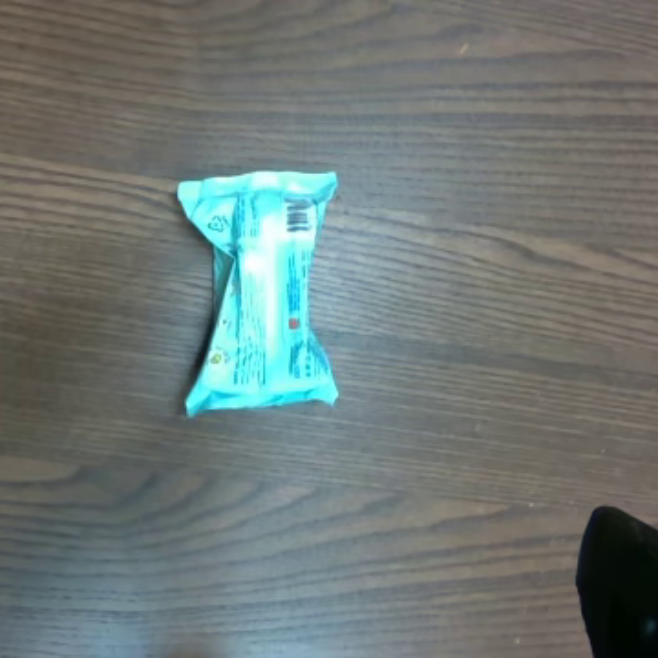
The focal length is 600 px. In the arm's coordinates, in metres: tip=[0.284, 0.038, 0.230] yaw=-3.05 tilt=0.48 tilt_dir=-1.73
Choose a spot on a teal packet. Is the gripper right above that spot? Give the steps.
Teal packet: at (258, 211)
Going straight down, the gripper lands at: (203, 399)
Offset right in the picture ≈ 0.027 m
Offset up in the picture ≈ 0.096 m
Picture right, in the arm's axes = (cos(yaw), sin(yaw)) = (cos(-3.05), sin(-3.05)) = (-0.996, -0.091)
Picture up, in the arm's axes = (-sin(yaw), cos(yaw)) = (0.091, -0.996)
Move = offset right * picture right + offset up * picture up = 0.027 * (-0.996, -0.091) + 0.096 * (0.091, -0.996) = (-0.018, -0.098) m
Goal = tip + move = (0.284, 0.038) + (-0.018, -0.098) = (0.266, -0.060) m
Length of the move = sqrt((-0.018)^2 + (-0.098)^2) = 0.100 m
Lined up (within 0.02 m)? 0.100 >= 0.02, so no
